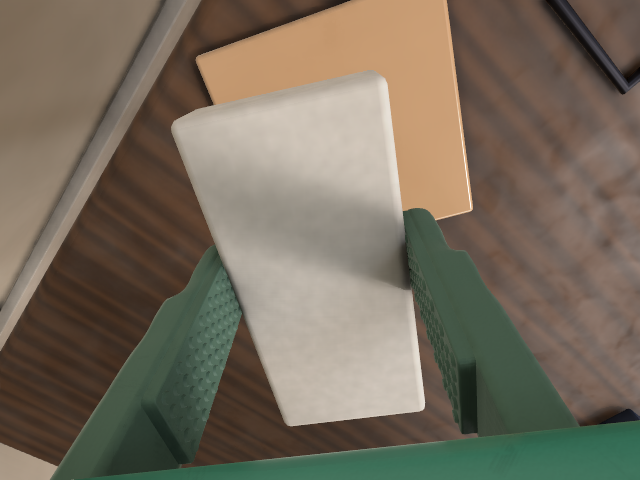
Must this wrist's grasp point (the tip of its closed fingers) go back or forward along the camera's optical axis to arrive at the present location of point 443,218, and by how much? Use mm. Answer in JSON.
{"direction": "forward", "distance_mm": 125}

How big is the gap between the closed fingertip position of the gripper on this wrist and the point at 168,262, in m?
0.200

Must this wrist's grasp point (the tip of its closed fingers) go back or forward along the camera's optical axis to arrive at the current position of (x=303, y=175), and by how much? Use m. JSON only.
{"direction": "back", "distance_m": 0.040}

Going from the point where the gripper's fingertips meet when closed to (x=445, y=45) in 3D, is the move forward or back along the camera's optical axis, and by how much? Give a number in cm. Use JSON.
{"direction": "forward", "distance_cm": 7.2}

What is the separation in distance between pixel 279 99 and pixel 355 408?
12.1 centimetres

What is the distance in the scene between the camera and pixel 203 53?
23.0 cm

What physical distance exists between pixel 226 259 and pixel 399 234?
55mm

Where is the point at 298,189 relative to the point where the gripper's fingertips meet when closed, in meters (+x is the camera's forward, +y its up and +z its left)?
(-0.038, 0.015, 0.006)

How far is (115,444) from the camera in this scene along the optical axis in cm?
6.8

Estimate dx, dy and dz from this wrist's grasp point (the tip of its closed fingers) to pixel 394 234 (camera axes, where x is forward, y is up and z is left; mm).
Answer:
(-32, 3, -23)

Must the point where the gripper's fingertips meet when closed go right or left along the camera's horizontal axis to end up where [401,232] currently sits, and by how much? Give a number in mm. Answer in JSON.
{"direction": "right", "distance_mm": 25}

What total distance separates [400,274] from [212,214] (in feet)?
0.203

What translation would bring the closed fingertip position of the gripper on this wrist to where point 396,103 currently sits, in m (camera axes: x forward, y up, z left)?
(0.088, 0.086, -0.048)

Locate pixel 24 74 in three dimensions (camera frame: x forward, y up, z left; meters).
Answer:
(0.546, 0.242, 0.432)

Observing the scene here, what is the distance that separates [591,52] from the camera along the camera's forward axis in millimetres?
220

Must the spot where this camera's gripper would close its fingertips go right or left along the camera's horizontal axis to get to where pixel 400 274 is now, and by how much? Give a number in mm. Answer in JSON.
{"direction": "right", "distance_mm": 26}

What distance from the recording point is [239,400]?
37.9 centimetres

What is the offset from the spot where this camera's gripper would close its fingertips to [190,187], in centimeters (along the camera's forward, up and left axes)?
(12.6, 3.9, 9.4)

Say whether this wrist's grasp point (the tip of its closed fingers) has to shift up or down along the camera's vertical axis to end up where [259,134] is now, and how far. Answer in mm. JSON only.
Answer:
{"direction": "up", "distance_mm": 29}

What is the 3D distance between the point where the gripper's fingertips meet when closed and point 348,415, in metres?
0.073
